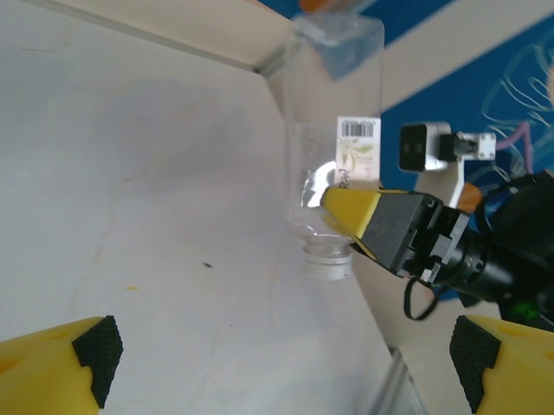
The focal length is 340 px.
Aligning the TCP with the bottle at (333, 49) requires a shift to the right.
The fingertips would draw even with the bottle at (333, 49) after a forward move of 0.20 meters.
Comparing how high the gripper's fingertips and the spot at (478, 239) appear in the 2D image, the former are lower.
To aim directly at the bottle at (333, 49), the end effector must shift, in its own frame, up.
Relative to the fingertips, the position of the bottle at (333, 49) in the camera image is higher.
